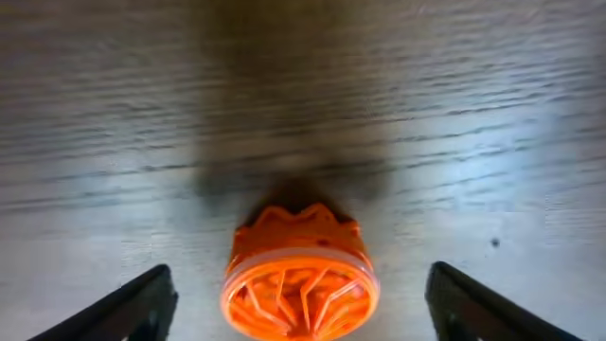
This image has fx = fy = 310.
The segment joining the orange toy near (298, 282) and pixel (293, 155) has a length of 37 mm.
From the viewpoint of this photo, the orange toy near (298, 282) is 89 mm away.
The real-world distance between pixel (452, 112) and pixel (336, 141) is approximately 32 mm.
